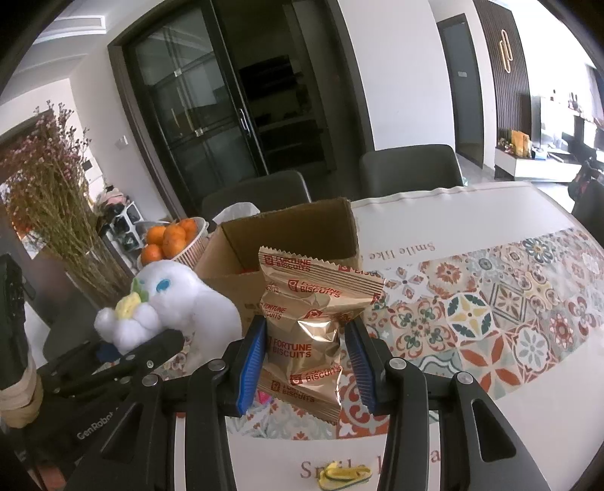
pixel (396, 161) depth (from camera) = 66 cm
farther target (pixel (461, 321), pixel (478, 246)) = pixel (478, 246)
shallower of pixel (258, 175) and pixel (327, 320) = pixel (327, 320)
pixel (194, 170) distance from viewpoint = 152 cm
